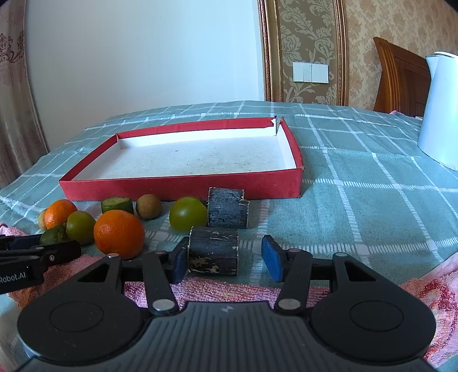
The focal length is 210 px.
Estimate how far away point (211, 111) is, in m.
0.576
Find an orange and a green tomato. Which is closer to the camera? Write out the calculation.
Orange: pixel (118, 231), depth ~ 14.5 cm
Green tomato: pixel (188, 212), depth ~ 17.6 cm
Depths: 14.5 < 17.6
Closer to the camera: orange
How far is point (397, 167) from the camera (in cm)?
25.6
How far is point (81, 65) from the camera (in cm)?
73.7
